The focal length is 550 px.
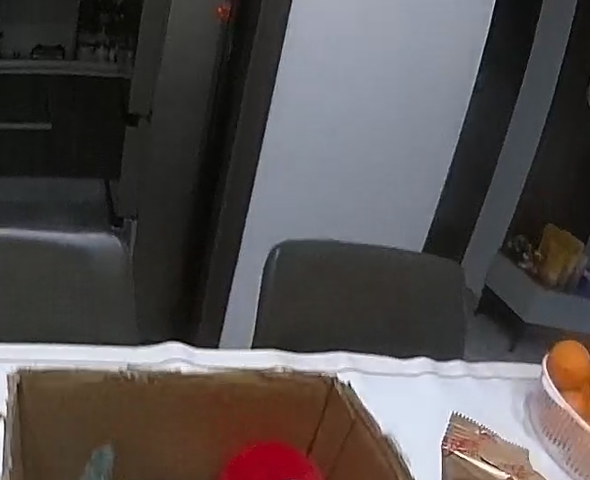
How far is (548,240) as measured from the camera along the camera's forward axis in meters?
2.685

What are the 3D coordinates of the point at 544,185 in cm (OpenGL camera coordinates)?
(134.3, 36.8, -278.4)

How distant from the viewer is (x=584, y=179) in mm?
2849

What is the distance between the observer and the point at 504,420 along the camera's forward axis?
2.251ft

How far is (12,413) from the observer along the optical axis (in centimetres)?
26.7

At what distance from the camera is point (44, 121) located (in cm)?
294.6

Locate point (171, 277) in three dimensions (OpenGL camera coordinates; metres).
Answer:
(-0.400, -0.117, -1.763)

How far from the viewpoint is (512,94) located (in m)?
2.865

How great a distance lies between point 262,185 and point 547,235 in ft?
6.088

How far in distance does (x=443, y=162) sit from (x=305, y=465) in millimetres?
1383

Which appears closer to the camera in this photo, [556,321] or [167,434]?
[167,434]

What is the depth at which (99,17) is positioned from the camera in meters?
3.139

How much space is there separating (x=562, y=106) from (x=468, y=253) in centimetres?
103.2

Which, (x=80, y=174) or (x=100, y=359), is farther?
(x=80, y=174)

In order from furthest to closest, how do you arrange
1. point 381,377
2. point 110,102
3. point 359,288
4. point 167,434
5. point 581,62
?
point 110,102, point 581,62, point 359,288, point 381,377, point 167,434

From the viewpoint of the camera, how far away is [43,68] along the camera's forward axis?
284.1 centimetres

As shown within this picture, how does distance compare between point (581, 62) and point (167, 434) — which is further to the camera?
point (581, 62)

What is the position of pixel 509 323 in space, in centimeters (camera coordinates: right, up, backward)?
(113.4, -36.8, -274.2)

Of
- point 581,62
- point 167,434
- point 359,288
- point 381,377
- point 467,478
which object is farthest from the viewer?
point 581,62

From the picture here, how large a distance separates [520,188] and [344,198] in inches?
63.26

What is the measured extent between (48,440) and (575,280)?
9.353 ft

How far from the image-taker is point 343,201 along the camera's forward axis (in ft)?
5.162

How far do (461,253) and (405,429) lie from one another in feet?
8.931
